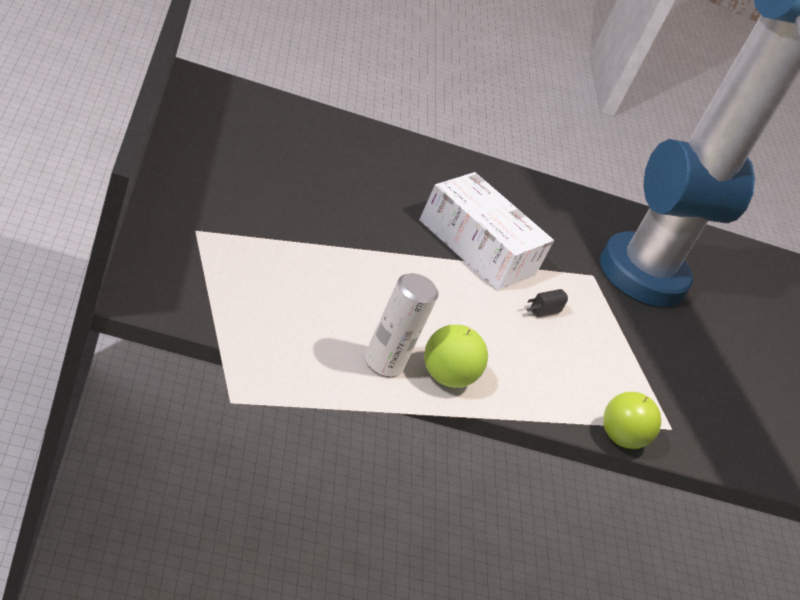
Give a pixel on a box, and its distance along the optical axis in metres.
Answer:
(486, 230), 1.854 metres

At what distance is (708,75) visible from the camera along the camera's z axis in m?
4.456

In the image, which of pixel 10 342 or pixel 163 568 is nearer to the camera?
pixel 163 568

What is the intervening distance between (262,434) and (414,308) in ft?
3.222

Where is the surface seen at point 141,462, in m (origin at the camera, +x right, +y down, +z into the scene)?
(-0.459, 0.288, 2.333)

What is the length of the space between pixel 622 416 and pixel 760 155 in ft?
8.768

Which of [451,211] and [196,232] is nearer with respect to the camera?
[196,232]

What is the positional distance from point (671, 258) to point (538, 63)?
7.306ft

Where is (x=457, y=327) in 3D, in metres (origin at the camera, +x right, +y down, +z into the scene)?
(0.072, 0.035, 1.654)

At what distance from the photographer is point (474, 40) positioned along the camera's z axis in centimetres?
404.7

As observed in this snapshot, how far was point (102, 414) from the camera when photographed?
7.830 ft

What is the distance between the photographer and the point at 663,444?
173.9cm

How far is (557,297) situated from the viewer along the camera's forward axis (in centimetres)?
184.8

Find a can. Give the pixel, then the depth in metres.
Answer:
(401, 324), 1.593 metres

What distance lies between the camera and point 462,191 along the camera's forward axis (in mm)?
1907

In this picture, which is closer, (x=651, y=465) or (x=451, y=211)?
(x=651, y=465)

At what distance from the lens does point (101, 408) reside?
239.7 centimetres

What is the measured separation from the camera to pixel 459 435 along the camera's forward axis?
267.2 centimetres

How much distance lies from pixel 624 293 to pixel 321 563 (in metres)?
0.743
